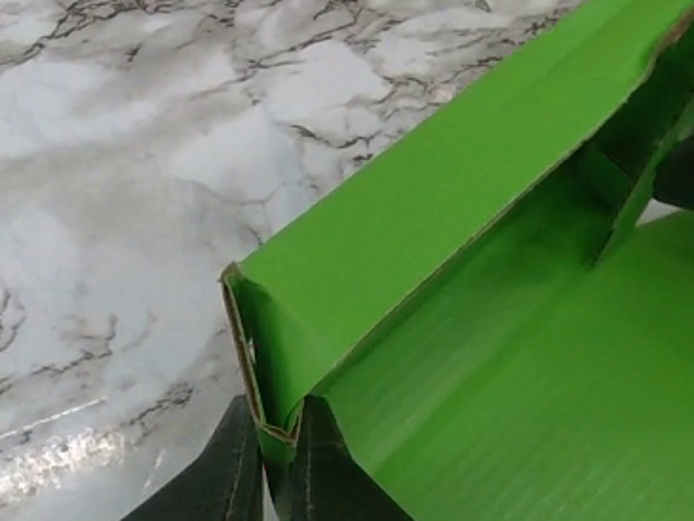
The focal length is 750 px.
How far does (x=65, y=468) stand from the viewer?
0.672 feet

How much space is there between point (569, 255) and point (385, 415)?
0.069 meters

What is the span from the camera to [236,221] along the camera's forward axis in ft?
0.792

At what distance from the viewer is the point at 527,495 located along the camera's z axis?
0.568ft

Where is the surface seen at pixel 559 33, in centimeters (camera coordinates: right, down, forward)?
(4.0, -4.3, 14.6)

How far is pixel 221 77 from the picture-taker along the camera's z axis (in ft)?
0.847

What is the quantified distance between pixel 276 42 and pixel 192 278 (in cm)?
9.2

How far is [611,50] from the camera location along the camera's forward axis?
0.465 ft

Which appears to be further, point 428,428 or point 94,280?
point 94,280

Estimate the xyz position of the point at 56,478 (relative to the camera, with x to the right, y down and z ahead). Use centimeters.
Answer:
(-8.3, 6.2, 20.3)

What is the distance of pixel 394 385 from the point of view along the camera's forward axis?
7.13 inches

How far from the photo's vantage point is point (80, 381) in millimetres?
214

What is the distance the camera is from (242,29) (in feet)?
0.873

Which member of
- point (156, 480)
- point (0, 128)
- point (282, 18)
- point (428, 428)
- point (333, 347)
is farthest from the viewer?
point (282, 18)

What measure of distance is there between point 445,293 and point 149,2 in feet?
0.498

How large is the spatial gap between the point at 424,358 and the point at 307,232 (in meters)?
0.079

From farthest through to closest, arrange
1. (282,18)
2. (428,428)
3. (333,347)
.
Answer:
(282,18), (428,428), (333,347)

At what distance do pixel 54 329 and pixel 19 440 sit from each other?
0.033 meters

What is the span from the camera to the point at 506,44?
28.9 cm

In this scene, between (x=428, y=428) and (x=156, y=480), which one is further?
(x=156, y=480)

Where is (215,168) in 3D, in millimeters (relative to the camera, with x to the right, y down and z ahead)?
(-43, -30, 246)

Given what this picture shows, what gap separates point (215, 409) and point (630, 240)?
5.06 inches

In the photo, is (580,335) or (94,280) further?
(94,280)
